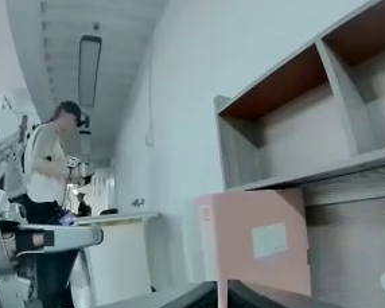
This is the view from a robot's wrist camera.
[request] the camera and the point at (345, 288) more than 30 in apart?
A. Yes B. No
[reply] B
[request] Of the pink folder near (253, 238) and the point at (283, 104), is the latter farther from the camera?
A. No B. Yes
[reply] B
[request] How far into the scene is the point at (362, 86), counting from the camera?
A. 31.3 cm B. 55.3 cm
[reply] A
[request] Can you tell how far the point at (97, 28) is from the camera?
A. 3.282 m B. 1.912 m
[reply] B
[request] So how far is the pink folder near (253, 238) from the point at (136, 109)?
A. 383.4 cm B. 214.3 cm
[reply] B
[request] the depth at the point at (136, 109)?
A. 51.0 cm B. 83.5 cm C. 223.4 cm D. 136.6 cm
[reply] C
